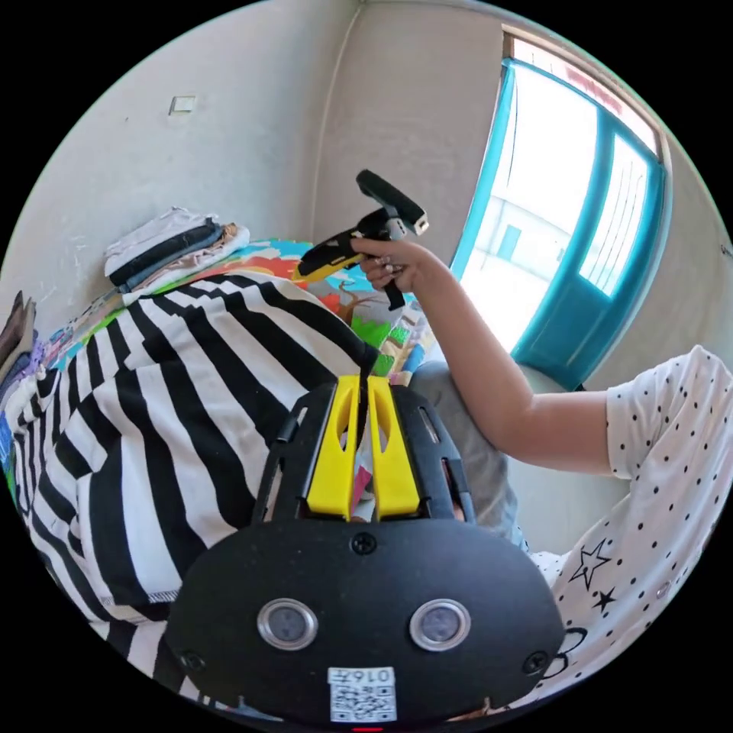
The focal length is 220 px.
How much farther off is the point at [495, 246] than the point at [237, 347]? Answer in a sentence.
The point at [495, 246] is farther from the camera than the point at [237, 347] by 112.8cm.
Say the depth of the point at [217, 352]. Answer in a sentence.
From the lens, the point at [217, 352] is about 25.7cm away.
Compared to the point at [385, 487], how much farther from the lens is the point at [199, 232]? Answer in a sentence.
From the camera, the point at [199, 232] is more distant than the point at [385, 487] by 38.6cm.
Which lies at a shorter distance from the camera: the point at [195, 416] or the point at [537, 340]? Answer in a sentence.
Of the point at [537, 340] and the point at [195, 416], the one nearer the lens is the point at [195, 416].
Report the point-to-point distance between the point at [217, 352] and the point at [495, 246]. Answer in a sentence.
Measured point to point, the point at [217, 352] and the point at [495, 246] are 195.0cm apart.
